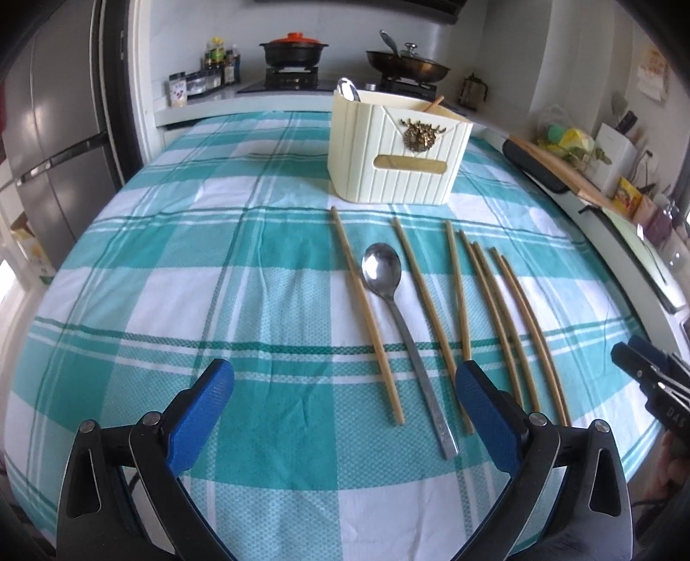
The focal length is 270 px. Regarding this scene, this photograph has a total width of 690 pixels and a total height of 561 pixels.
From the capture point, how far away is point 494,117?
0.844m

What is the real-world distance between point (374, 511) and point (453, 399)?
3.66 inches

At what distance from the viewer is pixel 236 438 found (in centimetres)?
13.3

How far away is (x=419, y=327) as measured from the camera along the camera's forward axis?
20.1cm

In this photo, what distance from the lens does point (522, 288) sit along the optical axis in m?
0.244

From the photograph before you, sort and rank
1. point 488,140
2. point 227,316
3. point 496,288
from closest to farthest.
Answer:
point 227,316 < point 496,288 < point 488,140

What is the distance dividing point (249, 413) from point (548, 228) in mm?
501

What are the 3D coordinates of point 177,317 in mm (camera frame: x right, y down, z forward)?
(-132, 26, 182)

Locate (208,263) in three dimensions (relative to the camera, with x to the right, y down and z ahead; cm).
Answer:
(-12.5, -2.1, 22.4)

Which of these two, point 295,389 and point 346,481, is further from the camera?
point 295,389

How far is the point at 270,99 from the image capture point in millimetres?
567

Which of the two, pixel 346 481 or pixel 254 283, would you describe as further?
pixel 254 283

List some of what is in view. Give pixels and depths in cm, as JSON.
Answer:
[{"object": "teal-and-white tablecloth", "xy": [181, 276], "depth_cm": 21.0}]

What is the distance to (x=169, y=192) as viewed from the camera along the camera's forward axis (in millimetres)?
304

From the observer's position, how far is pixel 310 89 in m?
0.648

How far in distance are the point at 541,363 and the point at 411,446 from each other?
5.86 inches

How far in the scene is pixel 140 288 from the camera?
0.640 ft

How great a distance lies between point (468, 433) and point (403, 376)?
6.3 centimetres
